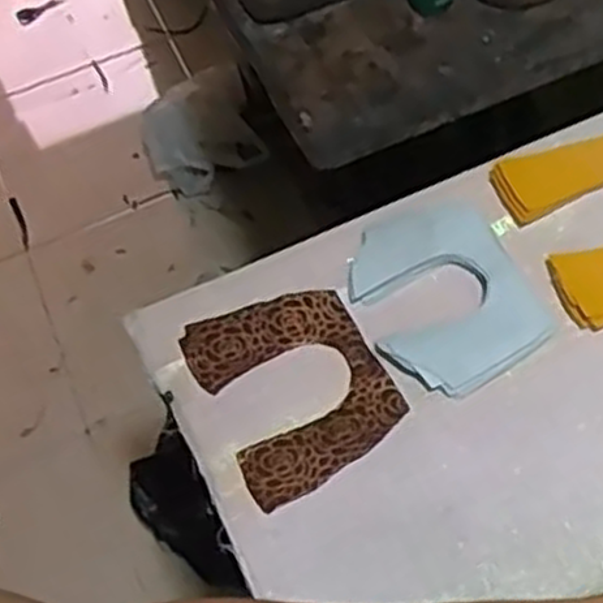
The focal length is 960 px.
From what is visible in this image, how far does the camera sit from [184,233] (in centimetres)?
178.8

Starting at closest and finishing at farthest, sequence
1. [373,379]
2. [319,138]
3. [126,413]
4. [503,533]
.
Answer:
[503,533] < [373,379] < [319,138] < [126,413]

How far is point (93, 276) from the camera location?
1.79 m

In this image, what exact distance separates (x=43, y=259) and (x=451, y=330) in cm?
128.4

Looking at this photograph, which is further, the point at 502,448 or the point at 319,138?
the point at 319,138

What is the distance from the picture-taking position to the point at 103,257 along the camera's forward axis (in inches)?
71.35

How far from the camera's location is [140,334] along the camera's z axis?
0.72m

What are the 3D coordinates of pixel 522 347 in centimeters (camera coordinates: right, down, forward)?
(16.1, 3.3, 68.4)

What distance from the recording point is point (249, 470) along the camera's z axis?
0.67 m

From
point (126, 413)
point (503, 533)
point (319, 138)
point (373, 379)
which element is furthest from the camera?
point (126, 413)

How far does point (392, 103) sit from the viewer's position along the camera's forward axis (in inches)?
33.86

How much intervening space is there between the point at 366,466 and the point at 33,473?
1.10m

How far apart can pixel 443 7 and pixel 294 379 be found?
1.384 ft

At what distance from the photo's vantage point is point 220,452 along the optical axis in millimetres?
677

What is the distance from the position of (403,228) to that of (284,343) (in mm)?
130

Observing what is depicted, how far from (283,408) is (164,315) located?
0.12 metres

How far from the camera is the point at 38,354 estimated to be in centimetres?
170.1

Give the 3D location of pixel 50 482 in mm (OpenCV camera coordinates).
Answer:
(-407, 296, 1603)

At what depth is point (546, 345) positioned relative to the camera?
683mm

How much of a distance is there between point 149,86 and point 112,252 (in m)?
0.48

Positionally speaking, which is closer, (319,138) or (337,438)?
(337,438)

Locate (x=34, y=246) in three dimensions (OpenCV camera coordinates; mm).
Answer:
(-495, -100, 1865)

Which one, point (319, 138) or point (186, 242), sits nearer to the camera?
point (319, 138)
